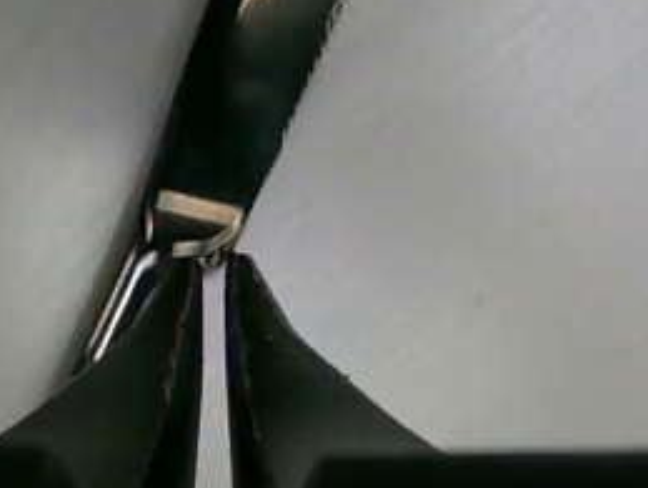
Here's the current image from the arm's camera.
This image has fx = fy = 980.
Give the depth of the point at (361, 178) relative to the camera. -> 16.8 cm, roughly.
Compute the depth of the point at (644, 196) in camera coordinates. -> 18.4 cm, roughly.
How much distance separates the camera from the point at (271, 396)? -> That's 9.2 cm.
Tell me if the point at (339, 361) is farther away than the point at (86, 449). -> yes
